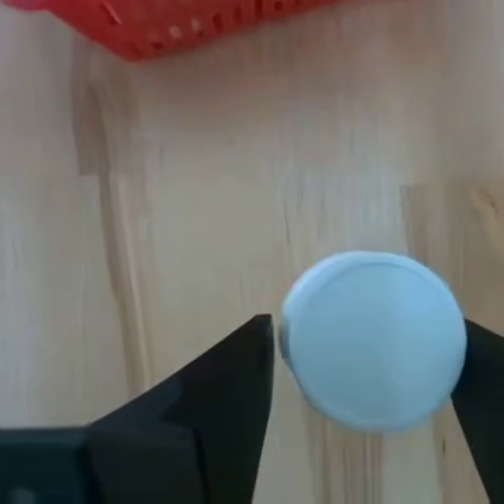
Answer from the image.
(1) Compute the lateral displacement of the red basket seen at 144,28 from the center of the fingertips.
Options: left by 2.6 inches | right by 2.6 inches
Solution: left by 2.6 inches
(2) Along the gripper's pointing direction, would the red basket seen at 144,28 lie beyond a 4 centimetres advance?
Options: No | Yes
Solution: Yes
